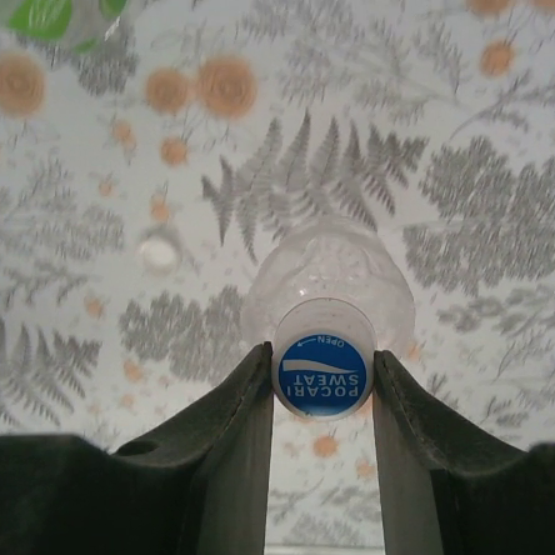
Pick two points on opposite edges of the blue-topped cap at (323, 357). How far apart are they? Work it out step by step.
Actual size ≈ 2.7 cm
Endpoints: (274, 354), (373, 361)
Size in the image = √((373 - 274)² + (361 - 354)²) = 99 px
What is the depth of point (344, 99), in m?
0.322
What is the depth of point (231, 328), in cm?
37.4
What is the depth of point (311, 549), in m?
0.408
